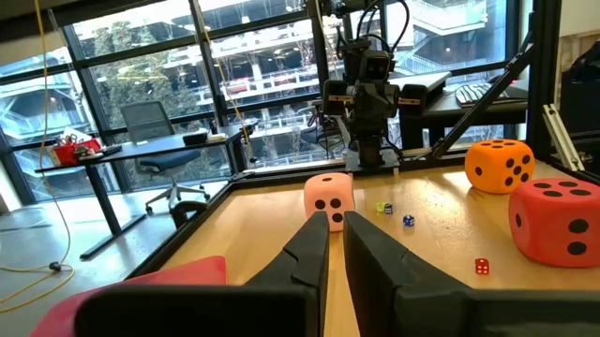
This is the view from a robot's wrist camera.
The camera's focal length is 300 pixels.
<question>Measured horizontally, which is nearer the left border of the photo: the pale pink die at (328, 187) or the red die at (555, 204)?</question>
<answer>the pale pink die</answer>
<question>When the red die at (555, 204) is pulled away from the pale pink die at (328, 187), which side of the red die at (555, 204) goes first, right or left?</question>
<answer>right</answer>
